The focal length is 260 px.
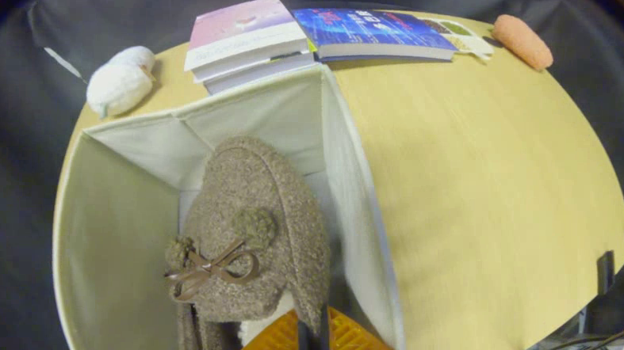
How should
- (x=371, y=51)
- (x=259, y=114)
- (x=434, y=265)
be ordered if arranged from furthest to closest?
(x=371, y=51) > (x=434, y=265) > (x=259, y=114)

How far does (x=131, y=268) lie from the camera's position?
0.170 meters

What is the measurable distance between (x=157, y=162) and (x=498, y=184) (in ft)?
1.309

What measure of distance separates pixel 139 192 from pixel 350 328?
8.74 inches

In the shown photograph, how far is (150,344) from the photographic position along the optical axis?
5.77 inches

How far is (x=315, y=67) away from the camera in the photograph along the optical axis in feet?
0.477

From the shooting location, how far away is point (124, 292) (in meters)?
0.151

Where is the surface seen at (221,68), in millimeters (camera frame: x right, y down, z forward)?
(-114, -162, 297)

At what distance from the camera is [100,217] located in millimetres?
154

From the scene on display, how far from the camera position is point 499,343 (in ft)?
0.621

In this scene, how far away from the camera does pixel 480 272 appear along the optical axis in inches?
9.36

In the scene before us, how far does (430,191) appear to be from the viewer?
288 mm

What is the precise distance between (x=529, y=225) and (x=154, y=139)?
438mm

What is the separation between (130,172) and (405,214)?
0.290m

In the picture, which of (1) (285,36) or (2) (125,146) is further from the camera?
(1) (285,36)

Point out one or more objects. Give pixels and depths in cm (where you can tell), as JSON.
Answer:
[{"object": "wooden table", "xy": [484, 196], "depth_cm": 28.0}, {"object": "blue book", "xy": [375, 34], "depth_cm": 34.5}, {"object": "brown fuzzy shoe", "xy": [258, 221]}, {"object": "open cream fabric storage box", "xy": [112, 251], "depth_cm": 15.6}]

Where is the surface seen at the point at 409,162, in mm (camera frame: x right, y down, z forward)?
(120, -20, 307)

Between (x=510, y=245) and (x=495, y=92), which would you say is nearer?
(x=510, y=245)
